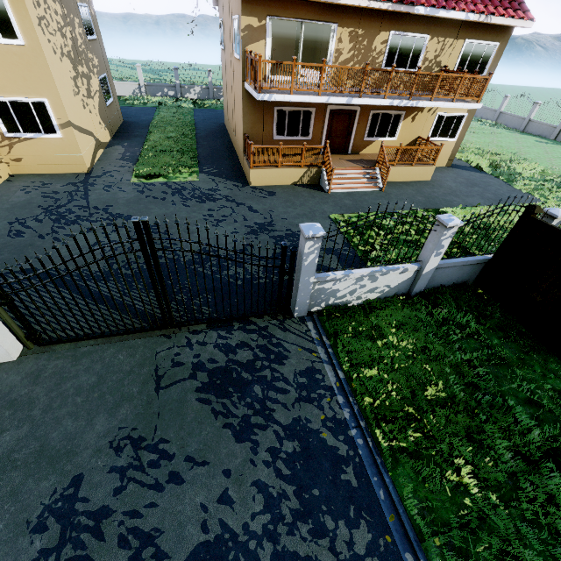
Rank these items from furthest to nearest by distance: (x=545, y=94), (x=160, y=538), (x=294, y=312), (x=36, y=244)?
(x=545, y=94)
(x=36, y=244)
(x=294, y=312)
(x=160, y=538)

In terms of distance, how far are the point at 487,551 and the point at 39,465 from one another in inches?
268

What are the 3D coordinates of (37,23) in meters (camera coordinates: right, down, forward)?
(-8.58, -9.08, 9.90)

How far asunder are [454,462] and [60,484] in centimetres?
633

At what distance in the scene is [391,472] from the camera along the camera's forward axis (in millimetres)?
4781

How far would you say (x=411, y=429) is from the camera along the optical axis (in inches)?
203

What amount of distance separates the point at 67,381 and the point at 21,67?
12079 mm

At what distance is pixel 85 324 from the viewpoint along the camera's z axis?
6.57 meters

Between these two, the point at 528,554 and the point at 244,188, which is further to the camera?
the point at 244,188

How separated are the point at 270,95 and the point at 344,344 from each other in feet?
29.9

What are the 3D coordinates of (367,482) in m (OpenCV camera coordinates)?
(1.43, 3.32, 4.61)

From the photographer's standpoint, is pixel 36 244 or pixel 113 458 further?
pixel 36 244

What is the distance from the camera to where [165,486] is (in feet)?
14.3

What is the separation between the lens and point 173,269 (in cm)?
828

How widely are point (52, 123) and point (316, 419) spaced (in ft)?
48.9

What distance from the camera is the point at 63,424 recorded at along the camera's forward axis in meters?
4.91

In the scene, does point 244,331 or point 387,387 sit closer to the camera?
point 387,387

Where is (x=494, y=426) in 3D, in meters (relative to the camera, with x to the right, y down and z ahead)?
(4.15, 2.83, 5.44)

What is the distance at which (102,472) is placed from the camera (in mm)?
4422

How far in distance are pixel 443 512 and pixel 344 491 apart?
5.20 ft

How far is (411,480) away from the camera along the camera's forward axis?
4707 millimetres

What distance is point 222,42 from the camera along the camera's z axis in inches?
702

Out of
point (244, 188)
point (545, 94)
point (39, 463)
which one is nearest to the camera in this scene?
point (39, 463)
